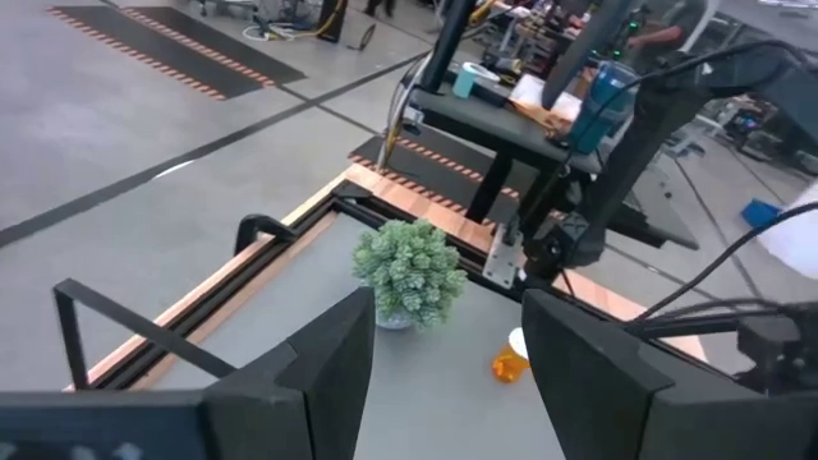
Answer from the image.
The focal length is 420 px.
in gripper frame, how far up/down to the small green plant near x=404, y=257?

Down by 13.4cm.

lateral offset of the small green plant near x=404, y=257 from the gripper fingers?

Left by 2.1cm.

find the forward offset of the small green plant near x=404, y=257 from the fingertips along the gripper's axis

Around 34.4cm.

